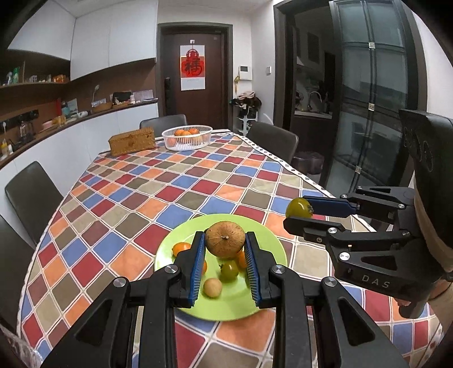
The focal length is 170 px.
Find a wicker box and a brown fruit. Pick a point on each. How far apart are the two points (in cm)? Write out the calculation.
Wicker box: at (140, 139), depth: about 79.3 cm
Brown fruit: at (225, 238), depth: about 10.8 cm
Gap across the image: about 52.4 cm
Depth gap = 79.3 - 10.8 = 68.5 cm
Total distance = sqrt(gap across the image^2 + depth gap^2) = sqrt(52.4^2 + 68.5^2) = 86.2 cm
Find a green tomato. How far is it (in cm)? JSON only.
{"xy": [228, 270], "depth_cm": 24.2}
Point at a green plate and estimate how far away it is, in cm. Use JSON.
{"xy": [235, 303], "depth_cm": 20.5}
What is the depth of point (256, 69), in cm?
182.6
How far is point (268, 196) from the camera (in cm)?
45.5
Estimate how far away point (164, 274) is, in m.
0.075
